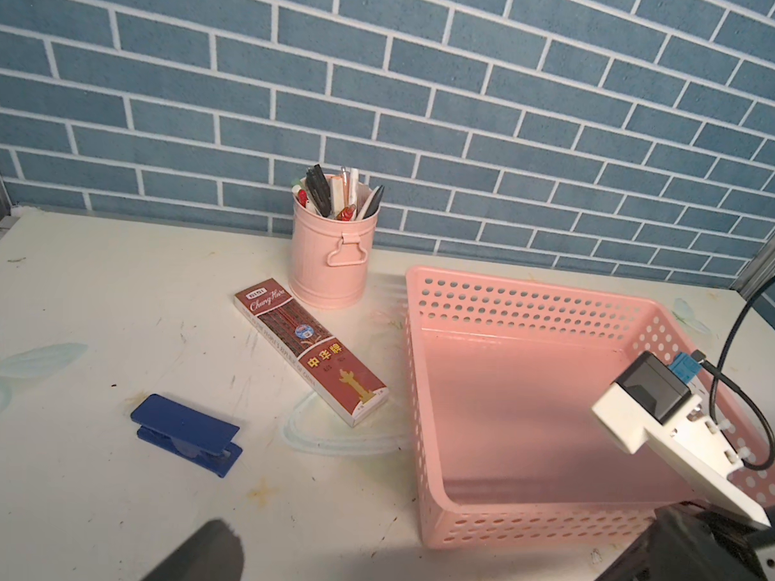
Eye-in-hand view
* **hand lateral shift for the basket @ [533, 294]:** right 11 centimetres
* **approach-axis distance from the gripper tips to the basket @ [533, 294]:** 38 centimetres
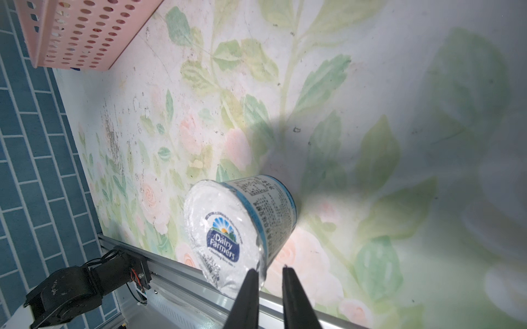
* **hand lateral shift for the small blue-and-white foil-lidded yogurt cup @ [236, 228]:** left 2 centimetres
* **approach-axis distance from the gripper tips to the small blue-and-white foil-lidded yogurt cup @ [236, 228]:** 2 centimetres
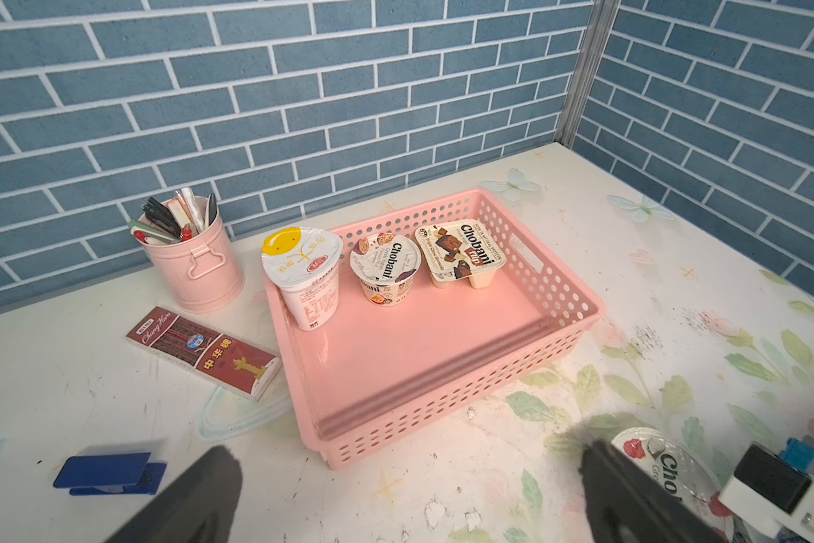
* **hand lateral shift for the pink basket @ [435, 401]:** right 3 centimetres
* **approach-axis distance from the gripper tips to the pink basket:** 19 centimetres
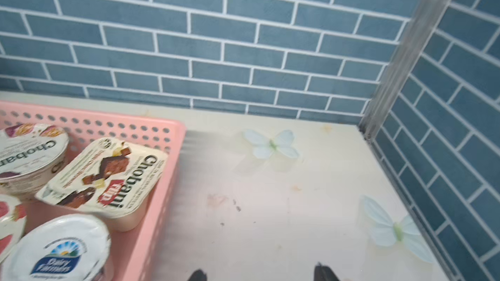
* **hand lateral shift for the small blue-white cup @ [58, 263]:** left 17 centimetres
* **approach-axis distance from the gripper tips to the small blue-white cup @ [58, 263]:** 7 centimetres
